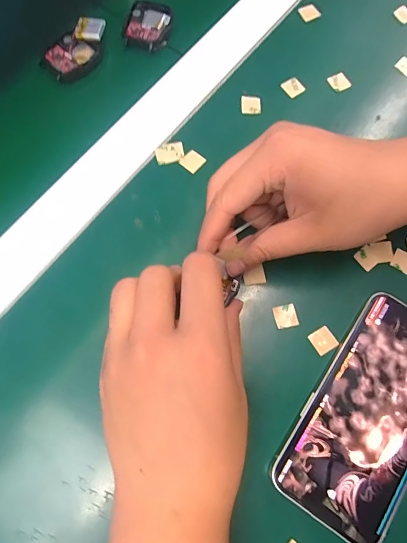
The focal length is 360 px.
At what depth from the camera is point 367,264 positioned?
26.3 centimetres

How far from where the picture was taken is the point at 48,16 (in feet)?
3.74

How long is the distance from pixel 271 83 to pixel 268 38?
0.04 metres

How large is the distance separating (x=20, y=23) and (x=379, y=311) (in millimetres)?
1370

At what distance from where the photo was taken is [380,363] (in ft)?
0.76

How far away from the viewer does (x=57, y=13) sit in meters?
1.14

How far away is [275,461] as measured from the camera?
20.9cm

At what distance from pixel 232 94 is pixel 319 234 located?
160 millimetres

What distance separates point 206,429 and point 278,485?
81mm

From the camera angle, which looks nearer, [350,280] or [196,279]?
[196,279]

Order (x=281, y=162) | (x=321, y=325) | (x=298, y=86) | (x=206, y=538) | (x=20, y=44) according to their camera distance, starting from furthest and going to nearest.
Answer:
(x=20, y=44) → (x=298, y=86) → (x=321, y=325) → (x=281, y=162) → (x=206, y=538)

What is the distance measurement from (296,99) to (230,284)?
176 mm

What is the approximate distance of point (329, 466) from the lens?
20.7 cm

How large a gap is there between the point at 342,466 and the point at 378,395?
0.05 meters

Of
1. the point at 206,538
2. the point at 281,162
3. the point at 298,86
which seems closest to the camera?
the point at 206,538

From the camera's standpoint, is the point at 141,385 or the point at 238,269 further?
the point at 238,269

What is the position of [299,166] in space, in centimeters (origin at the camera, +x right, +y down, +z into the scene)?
(5.0, -5.4, 19.2)

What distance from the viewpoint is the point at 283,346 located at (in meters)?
0.24

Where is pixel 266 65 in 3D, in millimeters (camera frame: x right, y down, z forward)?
(53, -173, 319)

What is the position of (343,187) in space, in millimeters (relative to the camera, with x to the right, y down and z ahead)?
(74, -44, 196)

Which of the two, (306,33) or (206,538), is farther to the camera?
(306,33)

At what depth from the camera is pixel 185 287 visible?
17.6cm

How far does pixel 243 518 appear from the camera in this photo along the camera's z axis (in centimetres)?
20.8
